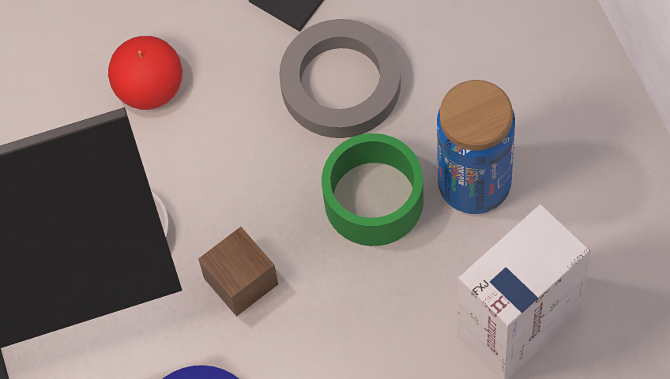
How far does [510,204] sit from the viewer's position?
201.5 cm

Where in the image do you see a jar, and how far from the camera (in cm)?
[475, 146], 187.8 cm

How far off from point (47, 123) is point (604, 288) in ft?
1.793

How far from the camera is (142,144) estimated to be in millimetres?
2058

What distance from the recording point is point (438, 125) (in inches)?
74.95

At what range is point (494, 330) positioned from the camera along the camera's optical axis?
185.2 cm

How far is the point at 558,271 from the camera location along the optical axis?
1.828 metres

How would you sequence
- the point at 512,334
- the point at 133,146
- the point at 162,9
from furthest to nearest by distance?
the point at 162,9
the point at 512,334
the point at 133,146

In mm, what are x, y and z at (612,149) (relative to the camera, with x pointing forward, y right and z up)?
(2033, 258, 37)

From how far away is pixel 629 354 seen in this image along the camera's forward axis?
1.952 metres

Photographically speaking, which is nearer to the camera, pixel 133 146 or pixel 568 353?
pixel 133 146

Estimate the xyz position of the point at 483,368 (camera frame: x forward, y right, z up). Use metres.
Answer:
(1.953, 0.132, -0.160)

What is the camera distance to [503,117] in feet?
6.177

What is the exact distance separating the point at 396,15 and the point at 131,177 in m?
0.520

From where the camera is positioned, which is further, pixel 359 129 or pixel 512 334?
pixel 359 129

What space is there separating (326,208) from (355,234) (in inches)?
1.47

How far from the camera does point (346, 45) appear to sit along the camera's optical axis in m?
2.083

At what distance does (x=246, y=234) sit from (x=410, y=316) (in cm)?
16.6
